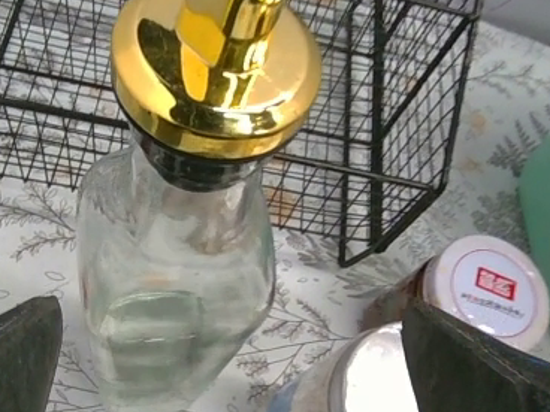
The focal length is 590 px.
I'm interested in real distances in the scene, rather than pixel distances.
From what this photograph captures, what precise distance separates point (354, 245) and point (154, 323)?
0.243m

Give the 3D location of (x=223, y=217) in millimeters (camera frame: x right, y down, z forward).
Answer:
(-11, 3, 128)

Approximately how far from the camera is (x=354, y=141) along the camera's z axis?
419 millimetres

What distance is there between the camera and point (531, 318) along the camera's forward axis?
0.281m

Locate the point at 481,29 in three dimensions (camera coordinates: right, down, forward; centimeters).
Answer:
(17.3, -14.8, 51.1)

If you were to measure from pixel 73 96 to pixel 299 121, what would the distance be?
1.076ft

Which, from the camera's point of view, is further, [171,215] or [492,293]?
[492,293]

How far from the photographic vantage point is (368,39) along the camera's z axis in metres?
0.463

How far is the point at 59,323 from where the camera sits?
145mm

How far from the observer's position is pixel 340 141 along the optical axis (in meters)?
0.421

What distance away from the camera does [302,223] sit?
1.266 feet

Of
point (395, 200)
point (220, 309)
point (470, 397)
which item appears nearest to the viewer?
point (470, 397)

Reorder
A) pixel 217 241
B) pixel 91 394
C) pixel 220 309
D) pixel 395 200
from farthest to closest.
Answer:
pixel 395 200, pixel 91 394, pixel 220 309, pixel 217 241

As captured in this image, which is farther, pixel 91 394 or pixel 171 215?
pixel 91 394

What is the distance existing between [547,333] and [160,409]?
0.259 m

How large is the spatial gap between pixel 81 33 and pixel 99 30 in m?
0.013

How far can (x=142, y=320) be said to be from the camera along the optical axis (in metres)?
0.158

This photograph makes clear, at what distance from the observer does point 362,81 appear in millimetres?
445

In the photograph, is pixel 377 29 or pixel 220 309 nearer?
pixel 220 309

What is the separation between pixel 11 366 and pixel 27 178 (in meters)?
0.264

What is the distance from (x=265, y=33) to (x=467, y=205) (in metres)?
0.365

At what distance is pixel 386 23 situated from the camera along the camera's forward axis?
1.406 feet

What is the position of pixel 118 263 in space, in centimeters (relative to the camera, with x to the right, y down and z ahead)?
(-4.0, 1.5, 14.7)
